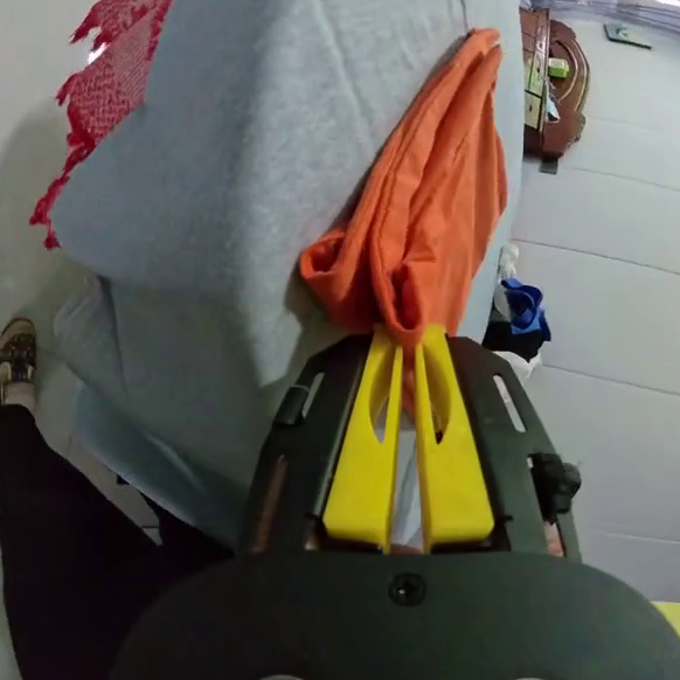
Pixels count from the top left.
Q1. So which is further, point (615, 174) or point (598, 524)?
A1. Point (615, 174)

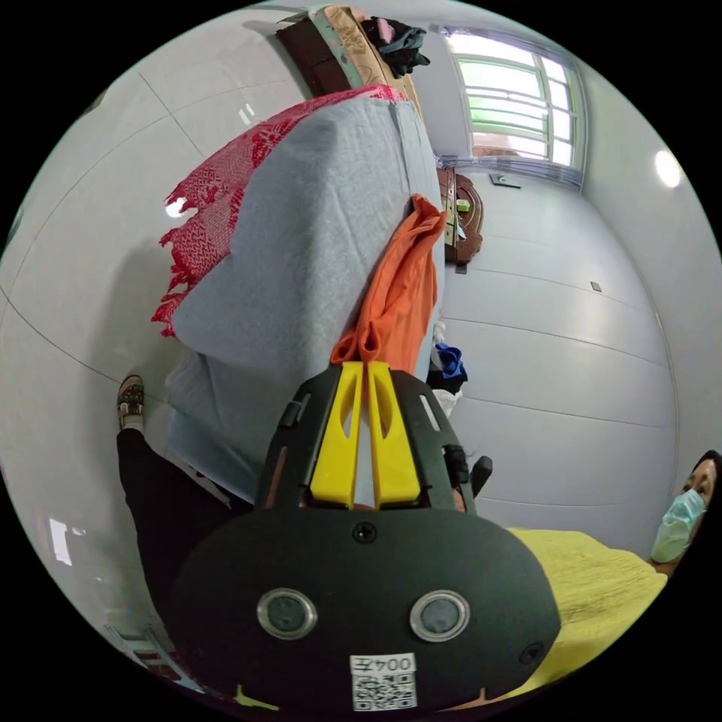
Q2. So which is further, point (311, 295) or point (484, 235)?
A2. Point (484, 235)

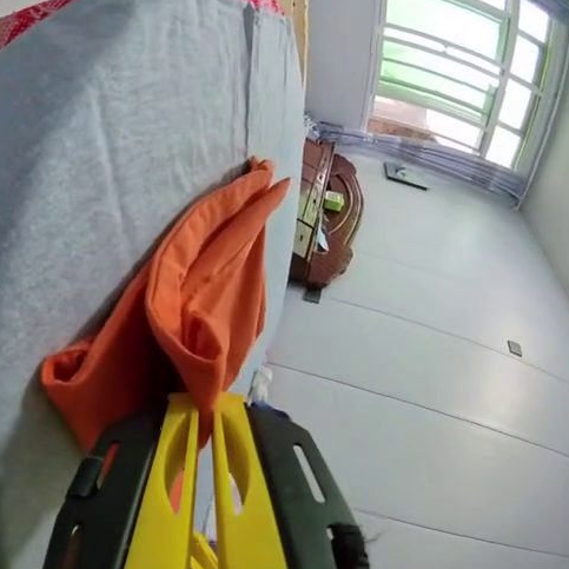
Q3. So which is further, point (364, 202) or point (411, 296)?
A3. Point (364, 202)

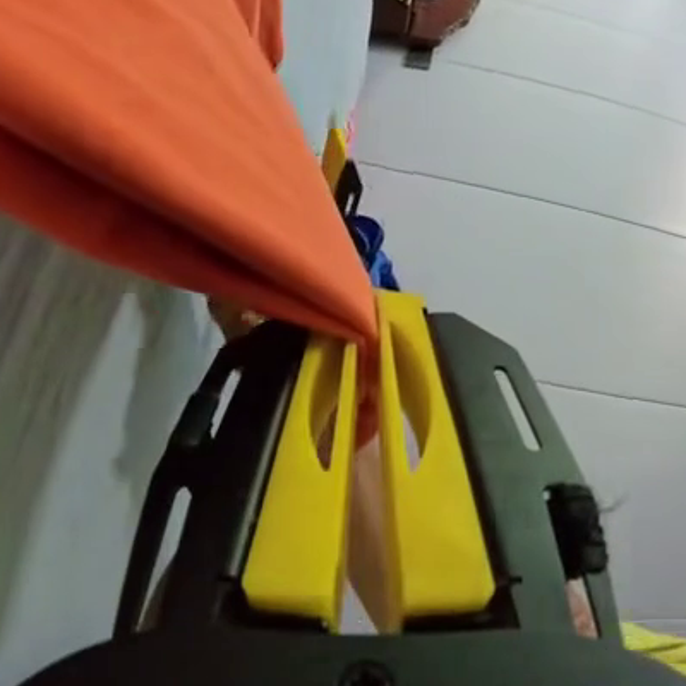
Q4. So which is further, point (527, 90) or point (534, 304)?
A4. Point (527, 90)

